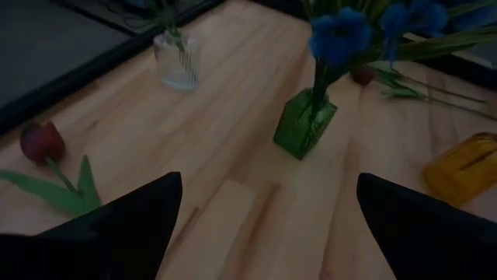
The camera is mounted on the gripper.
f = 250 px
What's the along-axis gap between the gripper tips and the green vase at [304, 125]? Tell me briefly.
Roughly 0.209 m ahead of the tips.

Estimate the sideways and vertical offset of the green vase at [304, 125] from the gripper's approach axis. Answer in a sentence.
It's 0.058 m right and 0.033 m down.

